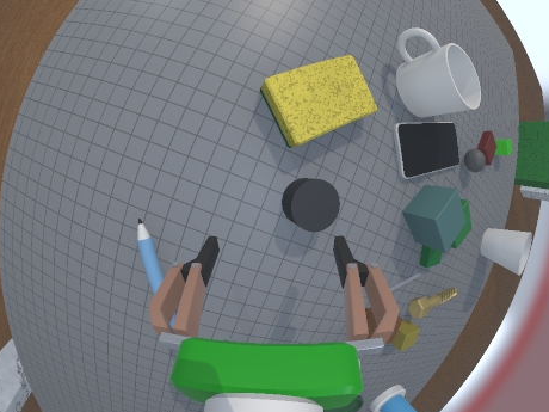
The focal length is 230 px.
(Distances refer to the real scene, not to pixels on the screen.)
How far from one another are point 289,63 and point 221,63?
6.8 cm

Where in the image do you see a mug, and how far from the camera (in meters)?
(435, 80), 0.178 meters

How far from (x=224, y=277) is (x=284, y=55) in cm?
23.3

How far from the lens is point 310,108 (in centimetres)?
18.7

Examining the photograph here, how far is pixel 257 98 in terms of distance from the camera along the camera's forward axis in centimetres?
20.0

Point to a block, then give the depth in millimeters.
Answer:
(435, 216), 210 millimeters

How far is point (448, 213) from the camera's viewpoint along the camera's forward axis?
0.21m

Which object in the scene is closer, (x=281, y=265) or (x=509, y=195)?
(x=281, y=265)

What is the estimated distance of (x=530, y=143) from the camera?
0.82 metres

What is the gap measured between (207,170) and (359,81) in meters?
0.17

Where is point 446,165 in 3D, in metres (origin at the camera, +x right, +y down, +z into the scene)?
(0.251, -0.061, 0.265)

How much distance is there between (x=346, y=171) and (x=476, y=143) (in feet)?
1.03

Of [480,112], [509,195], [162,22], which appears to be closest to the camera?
[162,22]

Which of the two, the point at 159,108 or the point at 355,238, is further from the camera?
the point at 355,238

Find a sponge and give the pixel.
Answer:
[318,98]

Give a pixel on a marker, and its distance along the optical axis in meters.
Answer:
[150,259], 0.183 meters

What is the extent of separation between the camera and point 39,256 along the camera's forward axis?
159mm

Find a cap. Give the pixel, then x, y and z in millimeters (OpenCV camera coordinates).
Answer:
[310, 203], at (31, -2, 195)

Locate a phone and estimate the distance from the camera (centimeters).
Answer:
[425, 147], 24.9 centimeters

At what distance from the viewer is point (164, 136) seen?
0.18m

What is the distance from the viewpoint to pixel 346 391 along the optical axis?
2.52 inches

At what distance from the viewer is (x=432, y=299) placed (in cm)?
28.5

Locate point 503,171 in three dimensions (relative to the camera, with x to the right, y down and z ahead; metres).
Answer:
(0.535, -0.085, 0.342)
